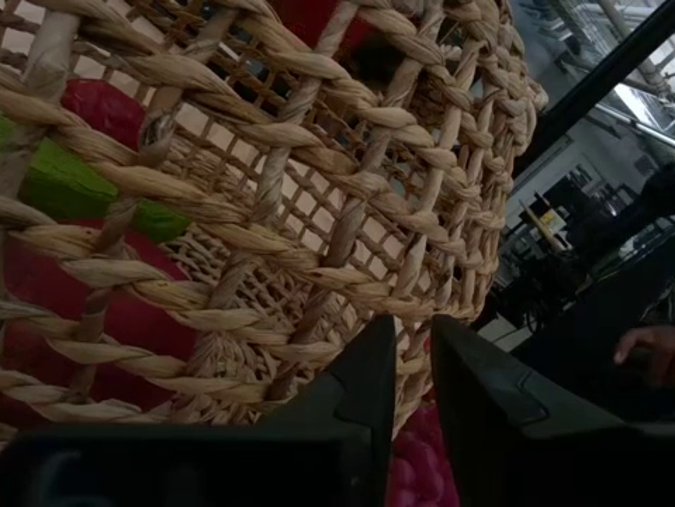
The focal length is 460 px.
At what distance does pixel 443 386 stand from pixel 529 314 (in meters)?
0.97

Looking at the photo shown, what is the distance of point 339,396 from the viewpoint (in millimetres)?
65

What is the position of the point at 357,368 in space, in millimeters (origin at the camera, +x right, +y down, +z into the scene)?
(3, 19, 74)

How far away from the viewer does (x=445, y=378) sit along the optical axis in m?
0.09

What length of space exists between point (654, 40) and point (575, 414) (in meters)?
0.81

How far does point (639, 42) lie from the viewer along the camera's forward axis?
2.113ft

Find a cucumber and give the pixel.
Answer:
(63,179)

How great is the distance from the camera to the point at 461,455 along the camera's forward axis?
79 millimetres

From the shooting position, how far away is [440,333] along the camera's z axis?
9.2 cm

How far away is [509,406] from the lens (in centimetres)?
6.1

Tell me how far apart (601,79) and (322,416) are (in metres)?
0.79

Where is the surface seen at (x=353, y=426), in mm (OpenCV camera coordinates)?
(2, 21, 56)

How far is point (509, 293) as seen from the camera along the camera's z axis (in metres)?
0.95

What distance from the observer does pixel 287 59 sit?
9.1 cm
